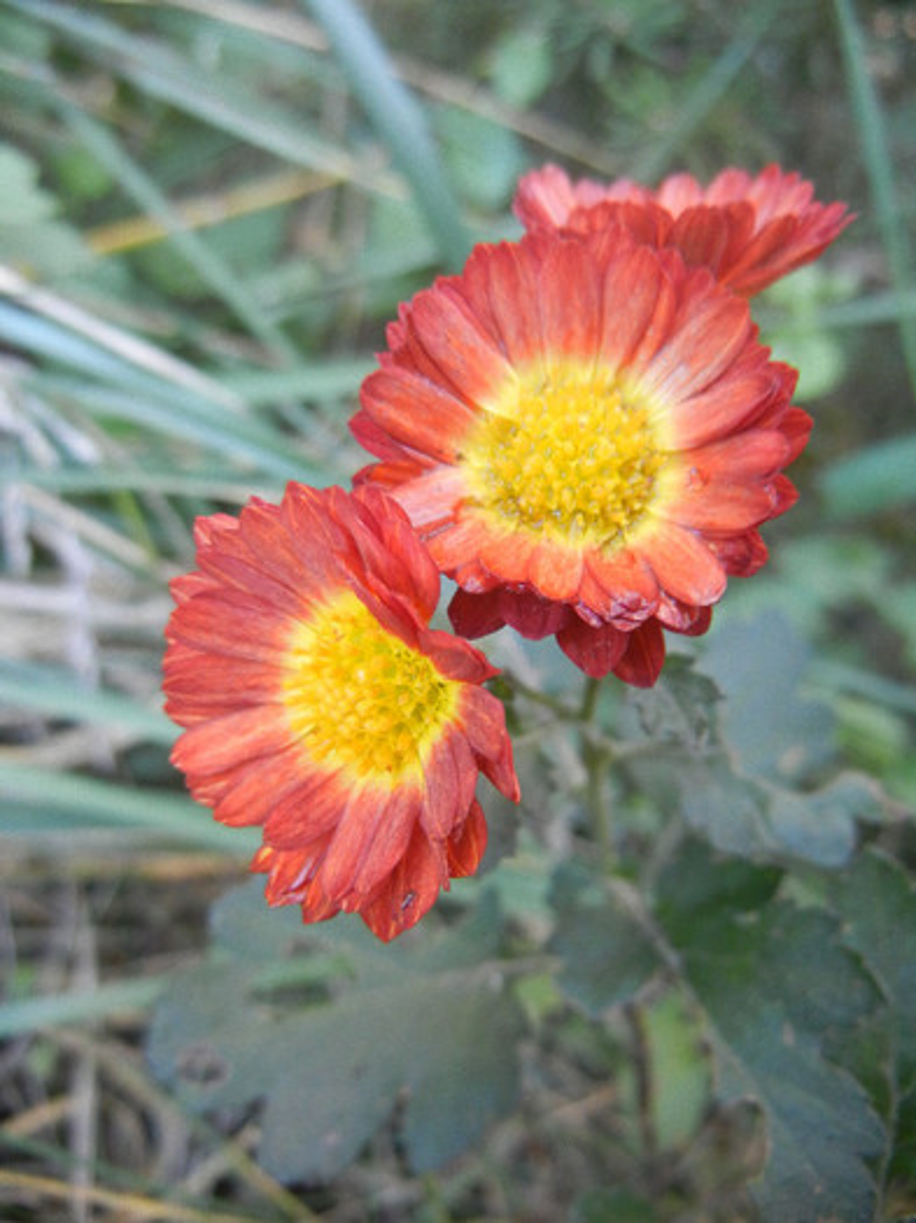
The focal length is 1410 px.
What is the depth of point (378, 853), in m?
0.124
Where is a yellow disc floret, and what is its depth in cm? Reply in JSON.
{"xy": [569, 457], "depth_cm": 13.4}
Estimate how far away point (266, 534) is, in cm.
12.7
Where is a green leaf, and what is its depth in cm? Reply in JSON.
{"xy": [350, 1049], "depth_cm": 16.2}
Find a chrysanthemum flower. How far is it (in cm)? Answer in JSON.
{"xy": [334, 704], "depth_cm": 13.5}
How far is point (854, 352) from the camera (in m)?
0.243
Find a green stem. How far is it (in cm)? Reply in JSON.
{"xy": [595, 774], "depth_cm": 15.2}
